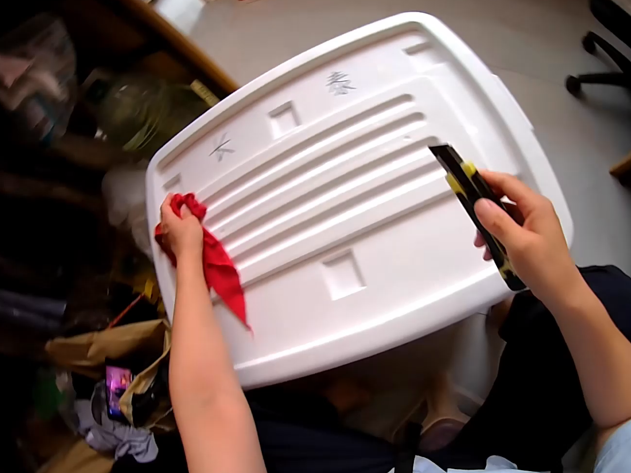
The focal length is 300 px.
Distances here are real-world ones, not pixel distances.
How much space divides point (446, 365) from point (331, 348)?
0.51 m

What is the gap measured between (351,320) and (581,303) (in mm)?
293

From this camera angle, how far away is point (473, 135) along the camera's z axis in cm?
36.1

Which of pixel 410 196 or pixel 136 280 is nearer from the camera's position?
pixel 410 196

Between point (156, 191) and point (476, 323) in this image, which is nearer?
point (156, 191)

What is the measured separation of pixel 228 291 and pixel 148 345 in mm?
263

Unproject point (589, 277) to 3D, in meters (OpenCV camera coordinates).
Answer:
(0.315, 0.044, 0.233)

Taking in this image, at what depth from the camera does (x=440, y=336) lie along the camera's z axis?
0.76 metres

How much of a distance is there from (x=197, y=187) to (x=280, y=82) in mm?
246

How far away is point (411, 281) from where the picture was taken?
1.236ft

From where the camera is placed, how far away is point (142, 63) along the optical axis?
0.61m

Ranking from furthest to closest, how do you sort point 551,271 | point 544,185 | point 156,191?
point 156,191 > point 544,185 > point 551,271

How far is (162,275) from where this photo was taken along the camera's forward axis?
1.666 feet

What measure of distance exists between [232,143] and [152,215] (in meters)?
0.22

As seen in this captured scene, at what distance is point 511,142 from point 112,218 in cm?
101.7

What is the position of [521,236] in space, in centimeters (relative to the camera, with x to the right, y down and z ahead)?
(15.6, -0.2, 18.8)

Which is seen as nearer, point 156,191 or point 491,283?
point 491,283

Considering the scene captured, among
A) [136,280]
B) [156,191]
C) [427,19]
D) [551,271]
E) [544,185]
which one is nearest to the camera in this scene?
[551,271]

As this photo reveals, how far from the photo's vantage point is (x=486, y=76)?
1.157ft

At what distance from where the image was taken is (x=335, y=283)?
41.3 centimetres

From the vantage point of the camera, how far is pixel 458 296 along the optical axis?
33.2cm

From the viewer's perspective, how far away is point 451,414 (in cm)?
50.1

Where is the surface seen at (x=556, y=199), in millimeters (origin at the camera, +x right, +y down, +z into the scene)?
(316, -55, 297)
